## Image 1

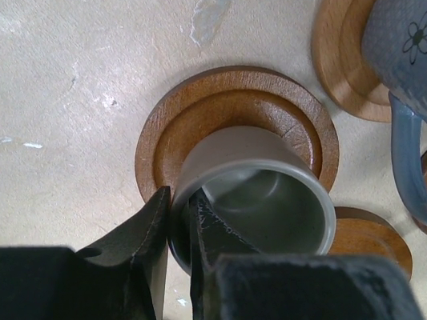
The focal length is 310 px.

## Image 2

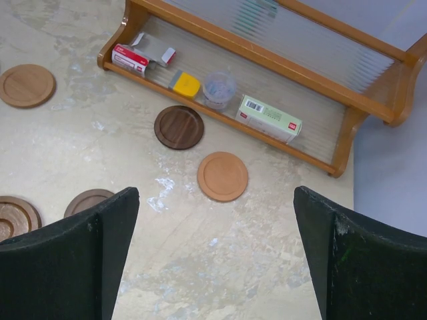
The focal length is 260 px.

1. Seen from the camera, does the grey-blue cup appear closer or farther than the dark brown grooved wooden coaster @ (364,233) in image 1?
closer
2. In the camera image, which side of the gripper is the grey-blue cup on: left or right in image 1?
right
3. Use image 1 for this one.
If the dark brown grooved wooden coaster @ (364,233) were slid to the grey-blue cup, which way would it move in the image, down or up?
up
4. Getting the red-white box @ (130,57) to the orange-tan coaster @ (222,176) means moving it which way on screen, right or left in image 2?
right
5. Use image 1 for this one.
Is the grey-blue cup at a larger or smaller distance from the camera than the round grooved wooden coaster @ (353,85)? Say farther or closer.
closer
